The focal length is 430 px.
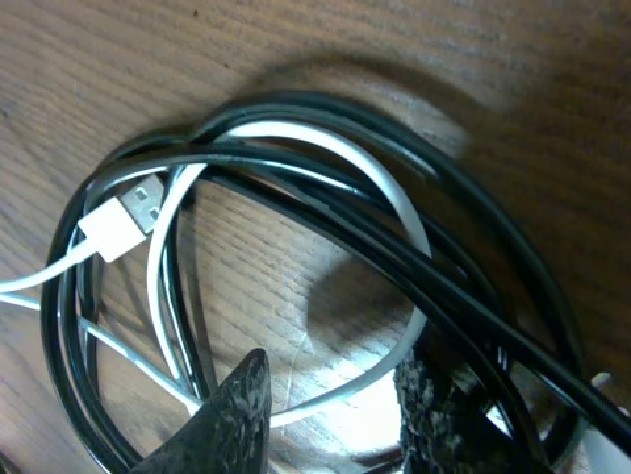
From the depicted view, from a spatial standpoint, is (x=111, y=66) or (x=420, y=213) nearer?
(x=420, y=213)

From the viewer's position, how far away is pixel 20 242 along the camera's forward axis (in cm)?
16.5

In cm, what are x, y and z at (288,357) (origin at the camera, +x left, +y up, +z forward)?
(0.7, -3.2, 11.3)

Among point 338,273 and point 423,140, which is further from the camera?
point 338,273

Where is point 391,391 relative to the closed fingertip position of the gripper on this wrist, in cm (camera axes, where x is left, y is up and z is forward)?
(-1.6, -0.2, 0.5)

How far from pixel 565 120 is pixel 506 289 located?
0.03 meters

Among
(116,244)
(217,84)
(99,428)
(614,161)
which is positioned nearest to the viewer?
(614,161)

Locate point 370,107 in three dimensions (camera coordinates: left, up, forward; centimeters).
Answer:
(-1.0, 2.5, 8.1)

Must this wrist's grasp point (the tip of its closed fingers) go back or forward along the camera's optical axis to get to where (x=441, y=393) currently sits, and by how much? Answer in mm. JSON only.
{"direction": "back", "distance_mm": 22}

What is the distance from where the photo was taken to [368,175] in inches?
3.13

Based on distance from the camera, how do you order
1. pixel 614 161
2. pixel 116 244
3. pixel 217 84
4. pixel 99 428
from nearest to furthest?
pixel 614 161
pixel 217 84
pixel 116 244
pixel 99 428

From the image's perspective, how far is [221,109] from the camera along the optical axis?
0.10 metres

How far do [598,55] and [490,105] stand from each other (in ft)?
0.05

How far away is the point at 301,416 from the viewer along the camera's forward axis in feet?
0.37

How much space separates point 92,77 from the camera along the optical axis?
0.12 metres

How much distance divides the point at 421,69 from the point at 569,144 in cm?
2.8

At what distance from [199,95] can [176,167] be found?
0.70 inches

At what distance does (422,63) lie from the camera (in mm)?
74

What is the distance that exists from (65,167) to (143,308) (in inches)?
2.00

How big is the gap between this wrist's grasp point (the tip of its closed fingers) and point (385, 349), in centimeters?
1.7

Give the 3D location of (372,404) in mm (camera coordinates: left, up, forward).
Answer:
(-14, -41, 104)

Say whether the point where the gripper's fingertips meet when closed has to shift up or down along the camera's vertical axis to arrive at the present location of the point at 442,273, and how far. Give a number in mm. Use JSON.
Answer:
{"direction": "up", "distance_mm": 28}

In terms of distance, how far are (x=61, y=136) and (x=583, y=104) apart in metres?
0.14

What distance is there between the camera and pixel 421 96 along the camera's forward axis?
76mm

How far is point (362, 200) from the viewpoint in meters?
0.08

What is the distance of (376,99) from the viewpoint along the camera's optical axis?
80mm
